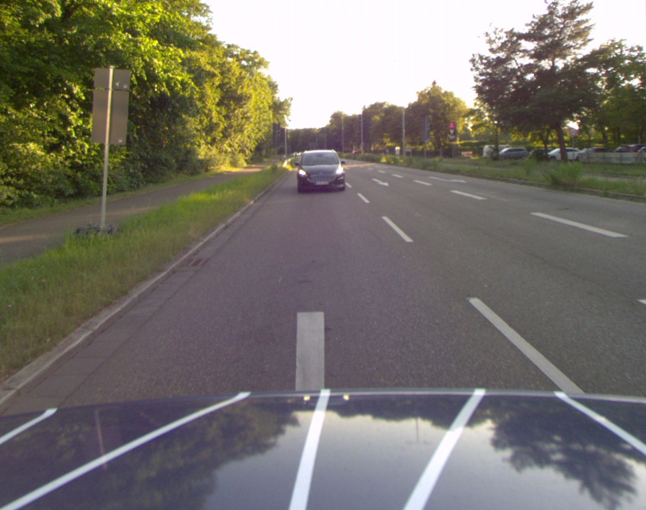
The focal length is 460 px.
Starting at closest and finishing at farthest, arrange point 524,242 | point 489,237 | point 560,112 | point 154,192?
point 524,242 < point 489,237 < point 154,192 < point 560,112

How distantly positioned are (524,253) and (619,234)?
96.4 inches

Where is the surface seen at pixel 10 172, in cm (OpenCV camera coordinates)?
(-802, -215, 1155)

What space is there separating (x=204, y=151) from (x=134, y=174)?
14.6 metres

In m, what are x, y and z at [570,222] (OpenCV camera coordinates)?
(5.18, -0.71, 9.59)

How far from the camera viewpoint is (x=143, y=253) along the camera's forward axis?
6946mm

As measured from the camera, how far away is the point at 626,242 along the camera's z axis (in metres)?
7.69

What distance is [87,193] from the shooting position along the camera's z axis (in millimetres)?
14714

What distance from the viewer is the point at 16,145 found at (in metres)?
11.2

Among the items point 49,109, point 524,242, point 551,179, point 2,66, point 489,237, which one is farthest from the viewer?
point 551,179

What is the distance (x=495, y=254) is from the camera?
23.6ft

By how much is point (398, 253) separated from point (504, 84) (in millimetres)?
36103

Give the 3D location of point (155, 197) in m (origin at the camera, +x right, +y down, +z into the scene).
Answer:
(-6.09, -2.14, 16.51)

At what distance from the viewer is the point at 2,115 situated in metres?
12.2

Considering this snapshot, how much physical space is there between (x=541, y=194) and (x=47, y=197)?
50.3ft

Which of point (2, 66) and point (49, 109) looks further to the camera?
point (49, 109)

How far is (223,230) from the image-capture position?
9.90 meters

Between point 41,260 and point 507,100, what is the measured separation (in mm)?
38254

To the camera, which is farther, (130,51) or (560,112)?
(560,112)

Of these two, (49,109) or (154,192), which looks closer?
(49,109)

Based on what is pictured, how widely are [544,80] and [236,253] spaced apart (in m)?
37.8

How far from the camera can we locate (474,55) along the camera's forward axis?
1435 inches

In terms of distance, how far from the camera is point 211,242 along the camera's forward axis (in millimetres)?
8833
